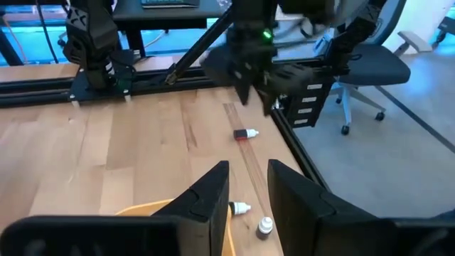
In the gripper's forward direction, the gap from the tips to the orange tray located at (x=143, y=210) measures 4.7 inches.
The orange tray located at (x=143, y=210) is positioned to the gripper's left.
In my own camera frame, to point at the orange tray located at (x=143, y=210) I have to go down.
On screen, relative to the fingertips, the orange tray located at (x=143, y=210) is lower.
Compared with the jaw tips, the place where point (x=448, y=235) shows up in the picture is lower.
